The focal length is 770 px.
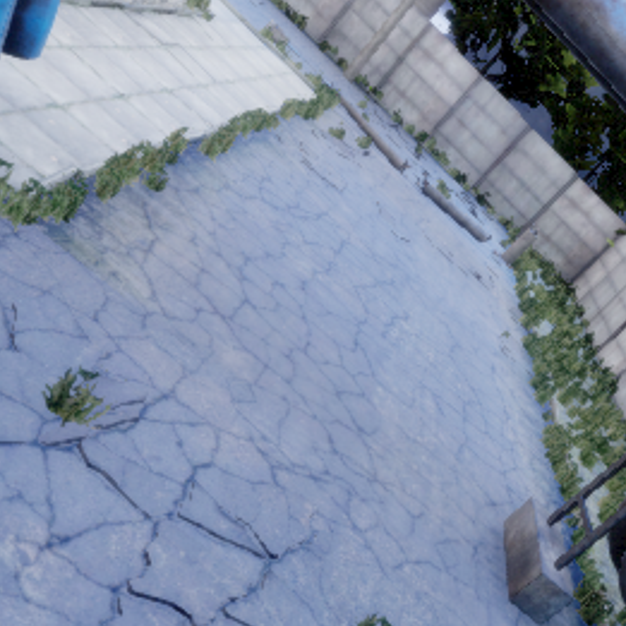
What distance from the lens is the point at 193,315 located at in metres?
9.15

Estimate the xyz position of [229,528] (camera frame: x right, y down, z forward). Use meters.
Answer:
(-0.68, 1.88, 6.59)

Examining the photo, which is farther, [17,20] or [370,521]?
[370,521]

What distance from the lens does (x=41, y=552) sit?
17.4 ft

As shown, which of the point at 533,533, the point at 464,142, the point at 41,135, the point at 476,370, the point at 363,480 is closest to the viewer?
the point at 363,480

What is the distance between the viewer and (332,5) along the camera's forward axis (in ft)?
109

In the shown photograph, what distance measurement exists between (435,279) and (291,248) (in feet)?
20.1

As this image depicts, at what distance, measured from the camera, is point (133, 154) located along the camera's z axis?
10.7m

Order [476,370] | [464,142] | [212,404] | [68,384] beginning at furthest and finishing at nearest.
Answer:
1. [464,142]
2. [476,370]
3. [212,404]
4. [68,384]

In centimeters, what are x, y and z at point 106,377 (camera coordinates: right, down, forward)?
(-176, 63, 717)

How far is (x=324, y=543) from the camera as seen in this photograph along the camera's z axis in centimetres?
730

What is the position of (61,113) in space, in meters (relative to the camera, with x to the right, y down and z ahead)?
(-3.10, -2.44, 10.96)

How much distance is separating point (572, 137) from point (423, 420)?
2857cm

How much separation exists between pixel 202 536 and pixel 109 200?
4996 mm

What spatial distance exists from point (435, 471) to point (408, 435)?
647 mm

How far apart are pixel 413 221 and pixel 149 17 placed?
312 inches

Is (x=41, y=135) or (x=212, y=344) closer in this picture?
(x=212, y=344)

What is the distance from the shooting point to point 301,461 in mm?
8226

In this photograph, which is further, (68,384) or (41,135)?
(41,135)

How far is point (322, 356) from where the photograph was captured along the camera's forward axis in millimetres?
10669

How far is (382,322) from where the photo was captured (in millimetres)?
13403

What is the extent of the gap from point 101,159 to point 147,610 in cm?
682

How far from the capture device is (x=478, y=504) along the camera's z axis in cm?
1036
